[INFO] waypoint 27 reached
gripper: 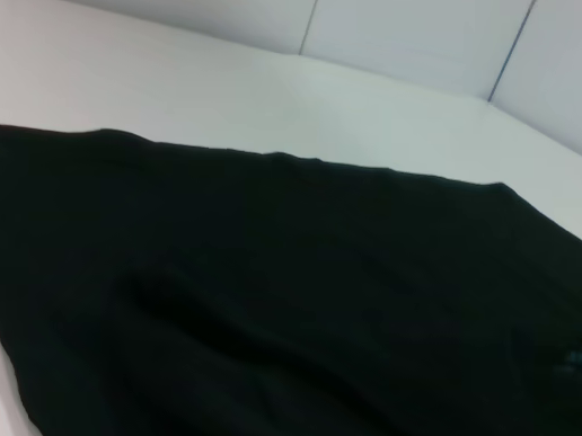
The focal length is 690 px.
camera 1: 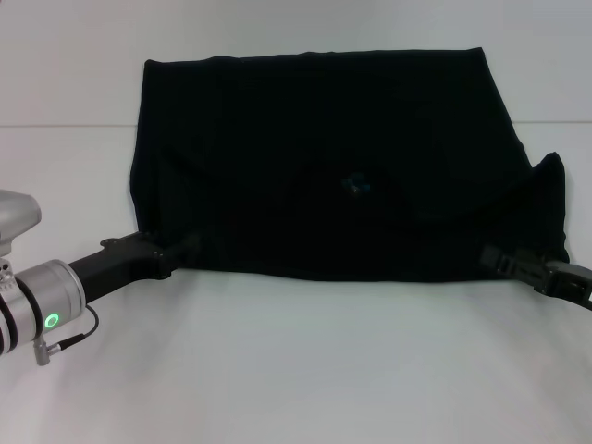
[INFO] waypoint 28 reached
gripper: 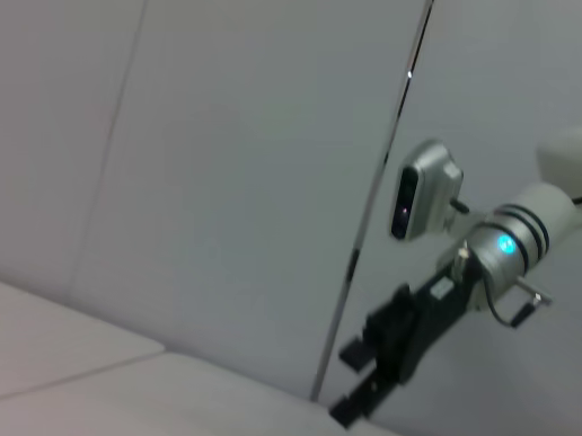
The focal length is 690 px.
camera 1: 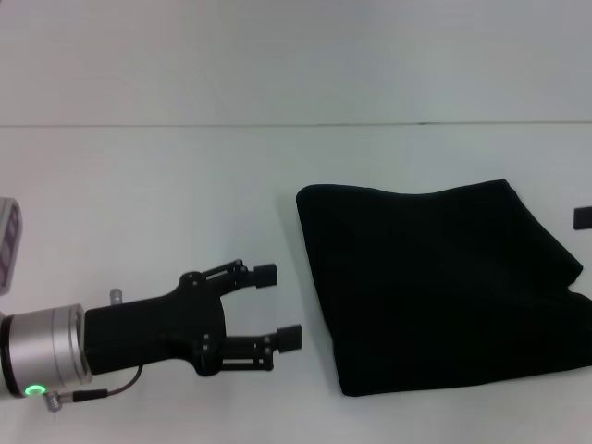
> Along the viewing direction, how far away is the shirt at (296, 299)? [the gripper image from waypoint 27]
Approximately 352 mm.
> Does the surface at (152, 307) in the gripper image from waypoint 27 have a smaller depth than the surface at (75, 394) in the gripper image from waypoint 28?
Yes.
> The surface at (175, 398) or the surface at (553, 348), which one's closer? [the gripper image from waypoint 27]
The surface at (175, 398).
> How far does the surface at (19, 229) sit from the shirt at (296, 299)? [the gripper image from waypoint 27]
Approximately 138 mm.
